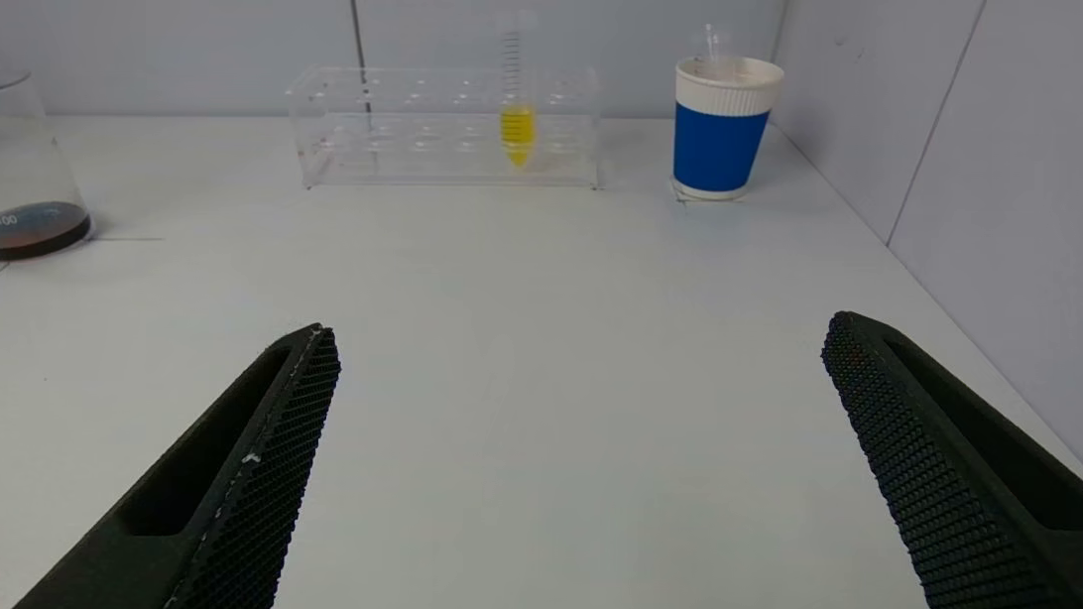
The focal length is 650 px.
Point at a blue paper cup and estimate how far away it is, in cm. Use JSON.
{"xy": [727, 87], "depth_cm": 44.1}
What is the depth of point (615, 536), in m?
0.26
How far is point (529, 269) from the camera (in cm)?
41.8
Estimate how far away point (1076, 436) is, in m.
0.29
